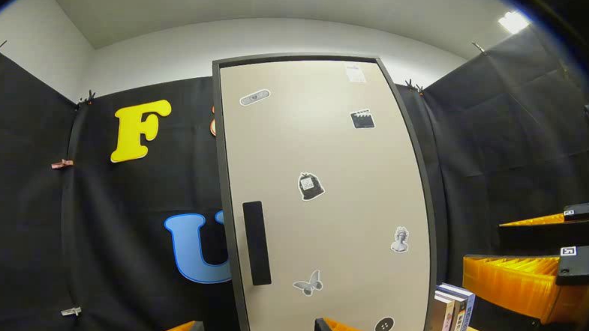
**The point at (205, 92) further away than the point at (402, 188)? True or false?**
True.

**How far do you reckon the point at (394, 278) is from the point at (203, 39)?**
59.1in.

**Which of the point at (319, 263) and the point at (203, 39) is the camera farther from?**
The point at (203, 39).

**How far off is the point at (332, 326) from whoever took this picture?**
4.5in.

**Along the viewing direction, how far away is the point at (394, 278)?**
14.2in.

**What's the camera's distance to the point at (376, 70)?**
19.3in.

**What is the true 3D distance from the point at (376, 70) to the point at (205, 92)?**
31.0in.

